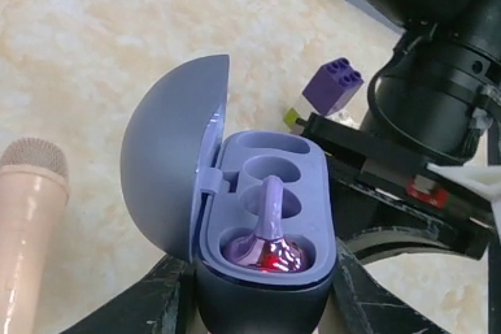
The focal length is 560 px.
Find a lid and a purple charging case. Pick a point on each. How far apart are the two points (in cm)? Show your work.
Lid: at (177, 120), depth: about 12.2 cm
Purple charging case: at (192, 174), depth: about 11.6 cm
Difference in the image plane: about 1.3 cm
Depth difference = 12.2 - 11.6 = 0.6 cm
Straight-line distance = sqrt(difference in the image plane^2 + depth difference^2) = sqrt(1.3^2 + 0.6^2) = 1.4 cm
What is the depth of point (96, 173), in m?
0.421
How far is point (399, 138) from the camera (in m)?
0.270
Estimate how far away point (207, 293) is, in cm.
10.9
